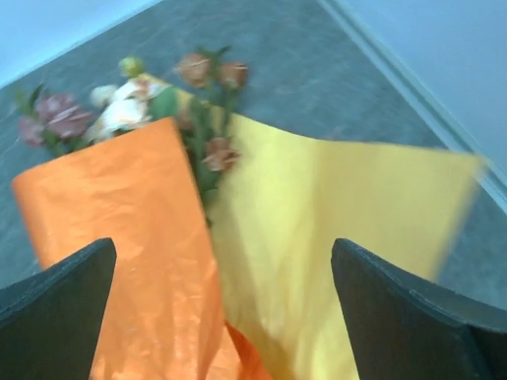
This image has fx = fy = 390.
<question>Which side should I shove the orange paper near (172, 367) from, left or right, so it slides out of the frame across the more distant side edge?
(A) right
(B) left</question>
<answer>B</answer>
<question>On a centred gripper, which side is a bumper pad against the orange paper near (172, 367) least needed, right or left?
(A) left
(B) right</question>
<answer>B</answer>
